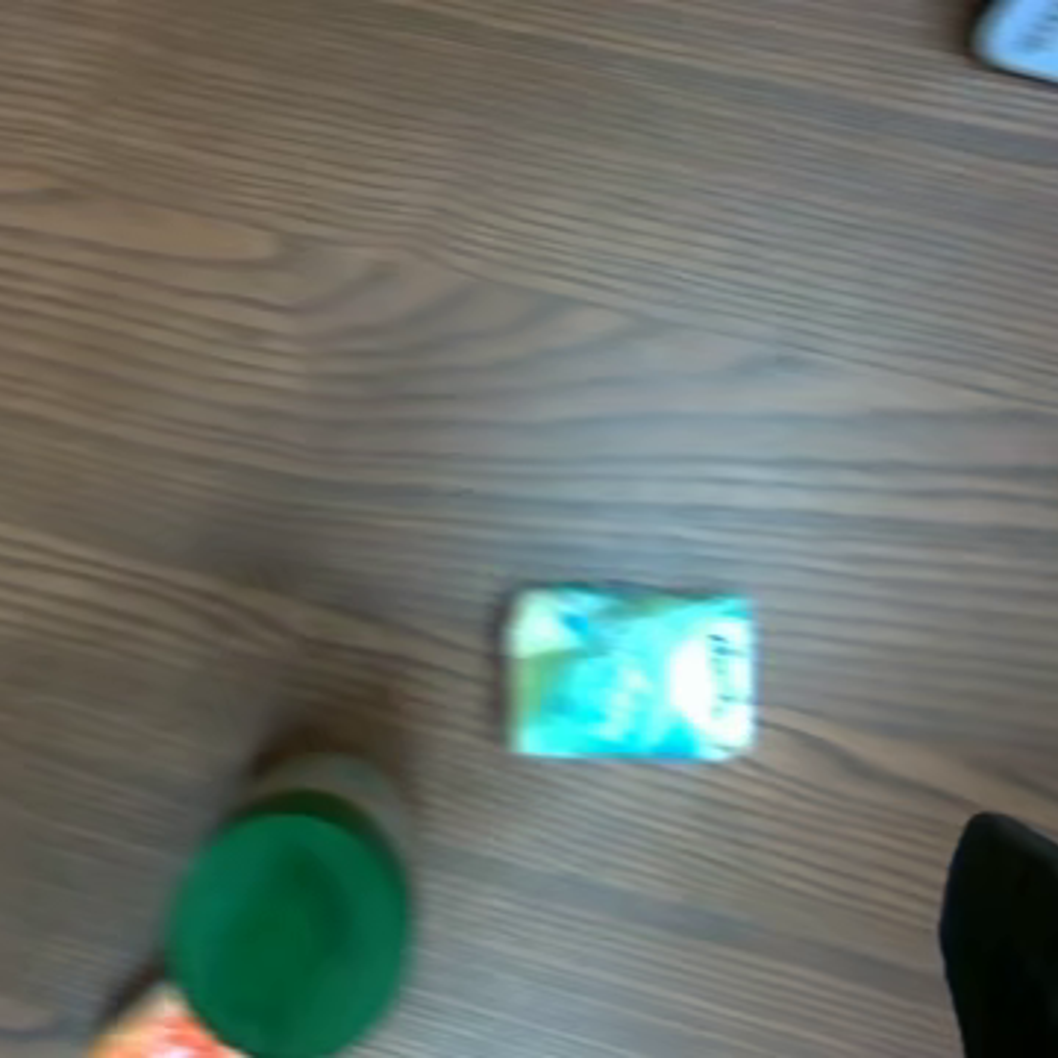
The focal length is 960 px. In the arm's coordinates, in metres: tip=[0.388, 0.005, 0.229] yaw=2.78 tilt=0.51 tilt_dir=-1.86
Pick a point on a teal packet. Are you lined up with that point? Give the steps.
Teal packet: at (624, 659)
Going straight down, the gripper lands at: (427, 663)
Error right in the picture ~ 0.061 m
Error up in the picture ~ 0.004 m
Picture right, in the arm's axes = (cos(yaw), sin(yaw)) = (cos(2.78), sin(2.78)) = (-0.935, 0.354)
Picture up, in the arm's axes = (-sin(yaw), cos(yaw)) = (-0.354, -0.935)
Move = error right * picture right + error up * picture up = 0.061 * (-0.935, 0.354) + 0.004 * (-0.354, -0.935) = (-0.058, 0.018) m
Target = tip + move = (0.388, 0.005) + (-0.058, 0.018) = (0.330, 0.023) m
Length of the move = sqrt((-0.058)**2 + 0.018**2) = 0.061 m
Lined up (within 0.02 m)? 0.061 >= 0.02, so no
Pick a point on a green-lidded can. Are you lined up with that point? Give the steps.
Green-lidded can: at (292, 915)
Going straight down, the gripper lands at: (427, 663)
Error right in the picture ~ -0.033 m
Error up in the picture ~ -0.056 m
Picture right, in the arm's axes = (cos(yaw), sin(yaw)) = (cos(2.78), sin(2.78)) = (-0.935, 0.354)
Picture up, in the arm's axes = (-sin(yaw), cos(yaw)) = (-0.354, -0.935)
Move = error right * picture right + error up * picture up = -0.033 * (-0.935, 0.354) + (-0.056) * (-0.354, -0.935) = (0.051, 0.041) m
Target = tip + move = (0.388, 0.005) + (0.051, 0.041) = (0.439, 0.046) m
Length of the move = sqrt(0.051**2 + 0.041**2) = 0.065 m
Lined up (within 0.02 m)? 0.065 >= 0.02, so no
